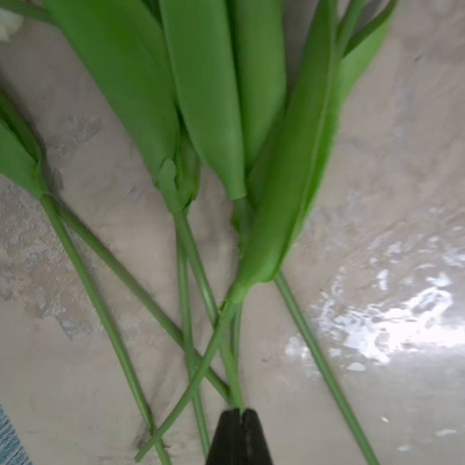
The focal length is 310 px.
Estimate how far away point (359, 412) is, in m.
0.17
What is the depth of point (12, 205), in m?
0.17
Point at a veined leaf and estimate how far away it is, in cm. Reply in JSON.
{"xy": [191, 3], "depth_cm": 9.2}
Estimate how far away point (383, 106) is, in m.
0.12
